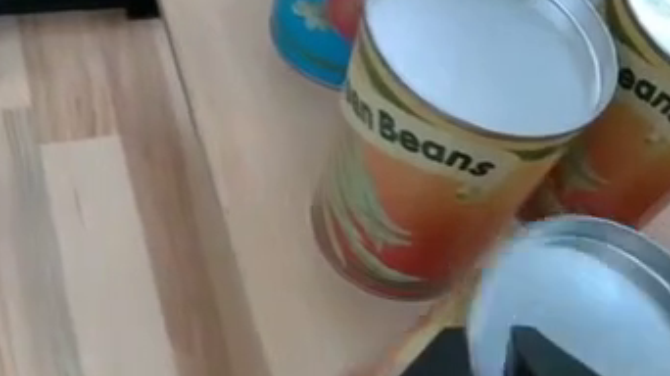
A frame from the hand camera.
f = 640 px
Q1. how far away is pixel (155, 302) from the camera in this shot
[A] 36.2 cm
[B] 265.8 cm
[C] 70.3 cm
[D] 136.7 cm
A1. [A] 36.2 cm

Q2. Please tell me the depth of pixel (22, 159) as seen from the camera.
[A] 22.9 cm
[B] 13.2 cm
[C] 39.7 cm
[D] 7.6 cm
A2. [C] 39.7 cm

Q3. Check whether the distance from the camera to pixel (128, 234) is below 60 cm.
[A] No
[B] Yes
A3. [B] Yes

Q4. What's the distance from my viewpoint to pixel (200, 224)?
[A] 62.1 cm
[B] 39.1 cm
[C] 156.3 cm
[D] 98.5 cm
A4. [B] 39.1 cm

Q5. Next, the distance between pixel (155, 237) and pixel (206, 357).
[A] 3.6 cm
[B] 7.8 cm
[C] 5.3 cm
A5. [B] 7.8 cm

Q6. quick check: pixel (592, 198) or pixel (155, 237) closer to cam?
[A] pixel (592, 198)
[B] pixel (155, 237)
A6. [A] pixel (592, 198)

